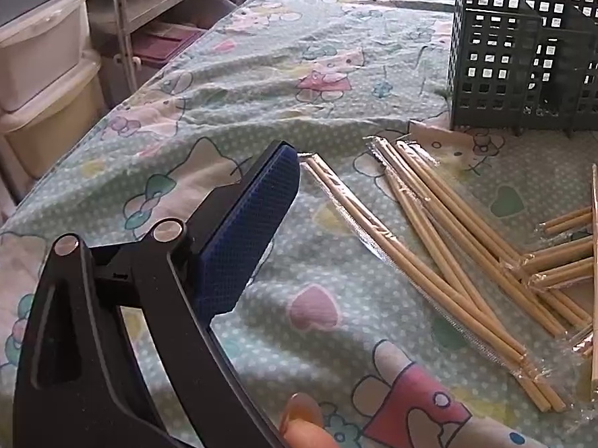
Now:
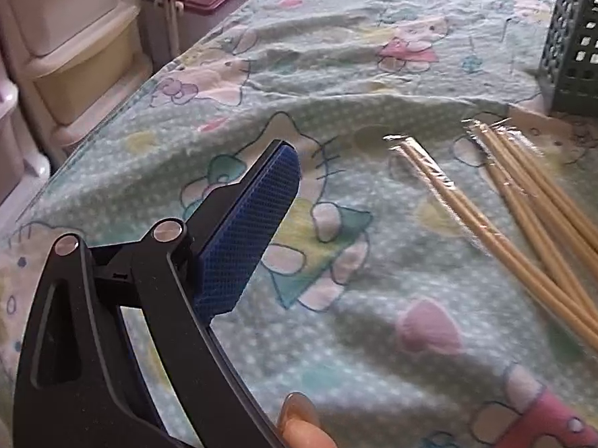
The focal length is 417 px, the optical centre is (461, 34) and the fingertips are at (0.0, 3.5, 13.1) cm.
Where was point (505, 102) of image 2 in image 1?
[408, 120]
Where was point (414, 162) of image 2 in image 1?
[317, 175]
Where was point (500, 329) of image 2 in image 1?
[380, 313]
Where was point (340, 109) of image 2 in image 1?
[254, 133]
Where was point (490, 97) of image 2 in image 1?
[395, 117]
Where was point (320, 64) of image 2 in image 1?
[245, 98]
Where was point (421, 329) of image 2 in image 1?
[307, 309]
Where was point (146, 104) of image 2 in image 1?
[98, 139]
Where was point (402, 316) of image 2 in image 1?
[293, 299]
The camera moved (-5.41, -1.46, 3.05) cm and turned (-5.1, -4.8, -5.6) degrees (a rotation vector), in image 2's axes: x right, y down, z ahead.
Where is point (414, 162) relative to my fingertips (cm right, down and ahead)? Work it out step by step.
In image 1: (317, 175)
Lens distortion: too large to triangulate
Depth ≈ 24.6 cm
Right of the camera ≈ -2.9 cm
Down from the camera ≈ 7.9 cm
Offset = (right, down, depth) - fingertips = (-2.9, 7.9, 24.6) - (0.0, 3.5, 13.1) = (-2.9, 4.4, 11.5) cm
Between the fingers? no
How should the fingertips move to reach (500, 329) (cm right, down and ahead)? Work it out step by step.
In image 1: (380, 313)
Lens distortion: too large to triangulate
Depth ≈ 14.9 cm
Right of the camera ≈ 1.7 cm
Down from the camera ≈ 13.0 cm
Offset = (right, down, depth) - fingertips = (1.7, 13.0, 14.9) - (0.0, 3.5, 13.1) = (1.7, 9.5, 1.8) cm
Between the fingers? no
